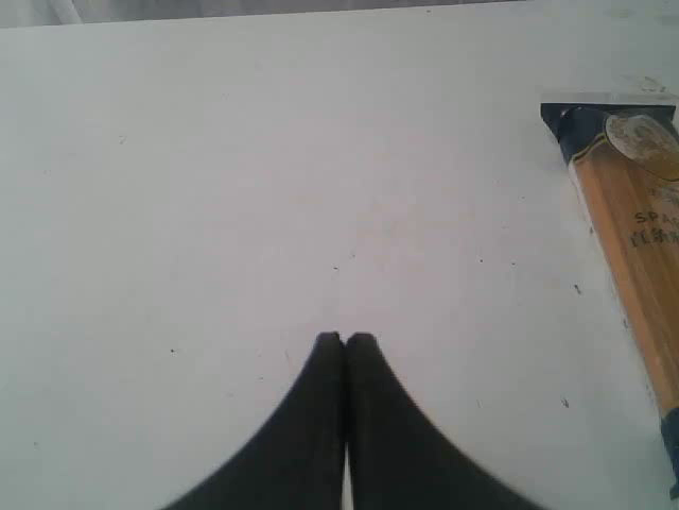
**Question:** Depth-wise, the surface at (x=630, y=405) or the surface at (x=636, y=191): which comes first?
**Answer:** the surface at (x=630, y=405)

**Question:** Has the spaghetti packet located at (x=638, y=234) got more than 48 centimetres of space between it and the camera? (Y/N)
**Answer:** N

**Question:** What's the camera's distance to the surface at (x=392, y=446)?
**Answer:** 7.3 centimetres

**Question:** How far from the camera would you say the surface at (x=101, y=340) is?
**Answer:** 31.5 centimetres

